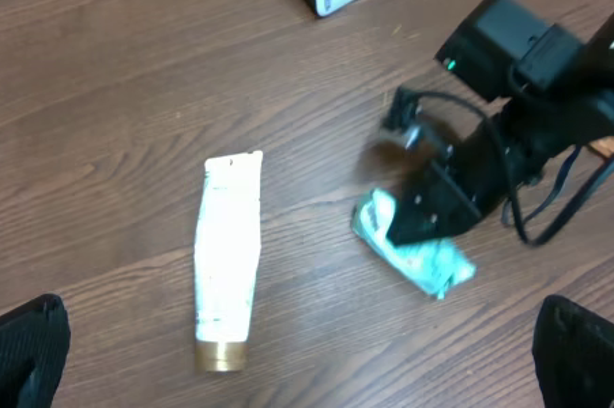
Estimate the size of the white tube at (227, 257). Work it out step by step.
Physical span ≈ 21.4 cm
Edge pixels: (226, 370), (229, 157)
Apparent span = sqrt((229 - 226)^2 + (370 - 157)^2) = 213 px
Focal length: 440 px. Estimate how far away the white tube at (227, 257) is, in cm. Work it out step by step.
Depth = focal length * physical span / apparent span = 440 * 21.4 / 213 = 44.2 cm
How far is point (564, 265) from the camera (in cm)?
46.6
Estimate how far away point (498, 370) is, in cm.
43.8
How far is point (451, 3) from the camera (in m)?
0.557
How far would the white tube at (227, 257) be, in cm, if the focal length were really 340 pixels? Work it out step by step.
Depth = focal length * physical span / apparent span = 340 * 21.4 / 213 = 34.2 cm
